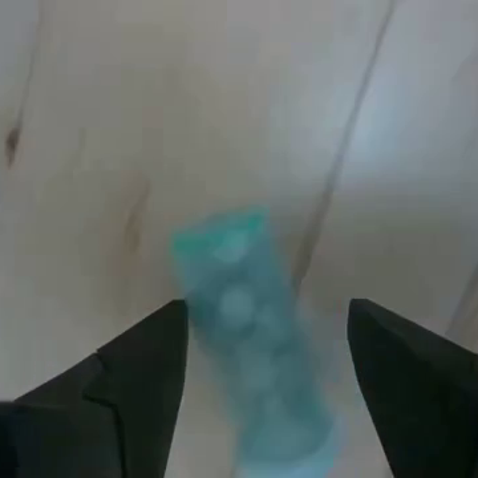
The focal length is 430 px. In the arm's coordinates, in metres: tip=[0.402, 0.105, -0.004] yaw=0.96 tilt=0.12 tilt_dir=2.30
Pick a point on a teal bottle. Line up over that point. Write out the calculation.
Teal bottle: pixel (247, 336)
Spot straight below the gripper: (268, 308)
Error right in the picture ≈ -0.005 m
Error up in the picture ≈ -0.008 m
Picture right, in the arm's axes = (cos(yaw), sin(yaw)) = (cos(0.96), sin(0.96)) = (0.574, 0.819)
Picture up, in the arm's axes = (-sin(yaw), cos(yaw)) = (-0.819, 0.574)
Move = error right * picture right + error up * picture up = -0.005 * (0.574, 0.819) + (-0.008) * (-0.819, 0.574) = (0.004, -0.009) m
Target = tip + move = (0.402, 0.105) + (0.004, -0.009) = (0.406, 0.096) m
Distance to move = sqrt(0.004^2 + (-0.009)^2) = 0.010 m
Already lined up (within 0.02 m)? 0.010 < 0.02, so yes
